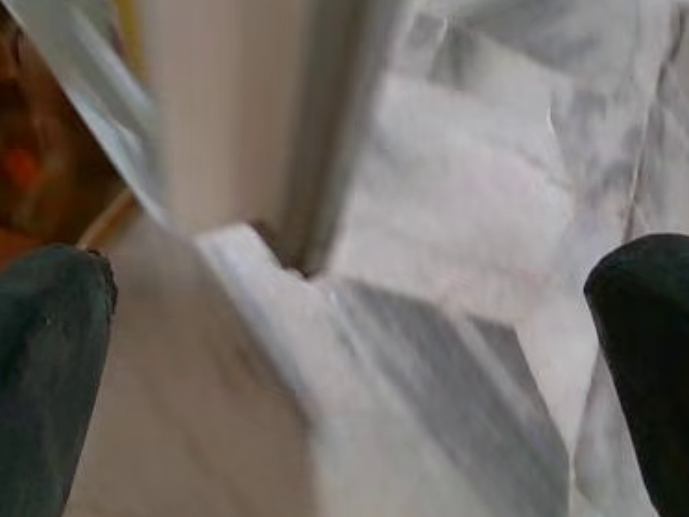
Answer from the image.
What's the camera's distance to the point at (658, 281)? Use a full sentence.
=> By my estimate, the point at (658, 281) is 3.5 inches from the camera.
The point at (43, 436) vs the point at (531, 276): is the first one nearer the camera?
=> Yes.
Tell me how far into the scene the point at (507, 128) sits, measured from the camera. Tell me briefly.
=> The depth of the point at (507, 128) is 39.4 inches.
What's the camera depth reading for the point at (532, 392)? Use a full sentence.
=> The camera's distance to the point at (532, 392) comes out to 33.1 inches.
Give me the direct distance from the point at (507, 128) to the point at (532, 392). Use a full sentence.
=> Going straight from the point at (507, 128) to the point at (532, 392) covers 14.0 inches.
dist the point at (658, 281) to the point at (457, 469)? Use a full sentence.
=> The point at (658, 281) and the point at (457, 469) sit about 29.0 inches from each other.
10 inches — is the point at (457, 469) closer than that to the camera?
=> No.
